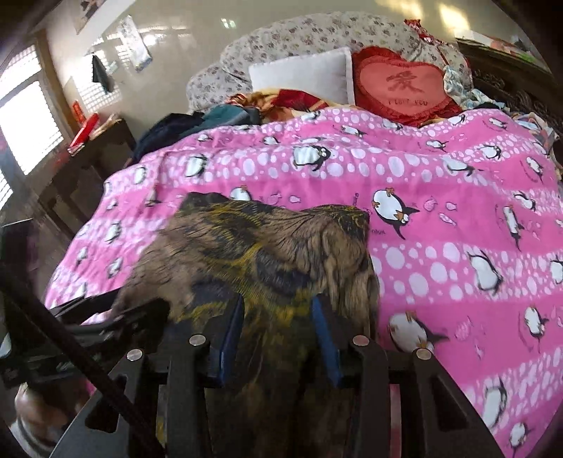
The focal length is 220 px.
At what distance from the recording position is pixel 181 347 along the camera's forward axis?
68mm

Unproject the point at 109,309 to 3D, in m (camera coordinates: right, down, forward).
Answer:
(-0.180, 0.071, 0.171)

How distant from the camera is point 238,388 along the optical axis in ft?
0.314

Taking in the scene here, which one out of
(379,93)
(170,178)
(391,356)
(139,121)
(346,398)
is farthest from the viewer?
(139,121)

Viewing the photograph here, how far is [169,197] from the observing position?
321 millimetres

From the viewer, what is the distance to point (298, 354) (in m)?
0.100

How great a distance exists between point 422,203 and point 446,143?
276 mm

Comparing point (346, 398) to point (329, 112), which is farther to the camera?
point (329, 112)

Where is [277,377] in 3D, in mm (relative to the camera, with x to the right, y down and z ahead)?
(0, 68, 94)

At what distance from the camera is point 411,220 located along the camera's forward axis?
0.628 ft

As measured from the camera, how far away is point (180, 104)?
115.6 cm

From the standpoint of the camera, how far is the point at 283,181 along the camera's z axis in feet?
0.829

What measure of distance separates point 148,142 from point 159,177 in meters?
0.341

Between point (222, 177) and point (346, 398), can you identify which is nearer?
point (346, 398)

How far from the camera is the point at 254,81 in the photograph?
2.221 feet

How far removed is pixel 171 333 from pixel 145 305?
0.095ft

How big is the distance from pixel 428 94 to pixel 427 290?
0.670m

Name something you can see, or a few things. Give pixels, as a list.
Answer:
- floral bolster [317, 39]
